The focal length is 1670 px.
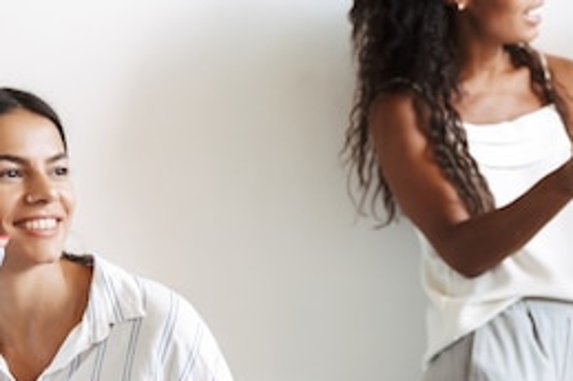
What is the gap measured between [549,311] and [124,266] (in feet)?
3.00

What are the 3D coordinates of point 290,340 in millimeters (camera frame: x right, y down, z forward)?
(9, 306, 3414)

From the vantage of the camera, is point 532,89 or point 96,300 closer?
point 96,300

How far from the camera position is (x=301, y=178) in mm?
3451

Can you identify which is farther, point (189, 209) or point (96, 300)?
point (189, 209)

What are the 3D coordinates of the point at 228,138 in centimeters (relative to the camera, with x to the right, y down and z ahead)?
(-12, -11, 346)

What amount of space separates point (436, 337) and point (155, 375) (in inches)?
30.7

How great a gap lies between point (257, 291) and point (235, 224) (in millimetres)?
144

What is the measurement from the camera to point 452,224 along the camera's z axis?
118 inches

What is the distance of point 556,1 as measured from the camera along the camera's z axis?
11.3ft

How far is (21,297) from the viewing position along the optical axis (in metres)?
2.54

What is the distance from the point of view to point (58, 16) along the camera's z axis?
3489mm

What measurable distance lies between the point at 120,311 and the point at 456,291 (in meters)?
0.83

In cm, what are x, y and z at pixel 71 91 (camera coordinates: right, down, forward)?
(-44, -20, 348)

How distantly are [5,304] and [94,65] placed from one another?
103 centimetres

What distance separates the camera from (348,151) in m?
3.44

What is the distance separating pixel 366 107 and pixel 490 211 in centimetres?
40

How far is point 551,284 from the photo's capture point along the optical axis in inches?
120

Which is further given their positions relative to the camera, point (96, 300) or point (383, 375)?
point (383, 375)

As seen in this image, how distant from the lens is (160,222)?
3447 mm

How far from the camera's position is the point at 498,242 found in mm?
2942
